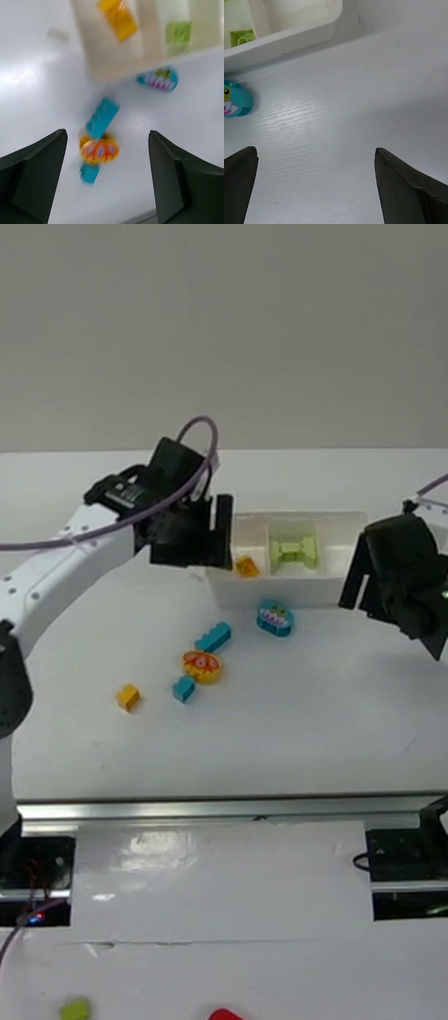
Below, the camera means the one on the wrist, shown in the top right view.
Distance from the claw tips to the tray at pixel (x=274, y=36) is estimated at 13 centimeters.
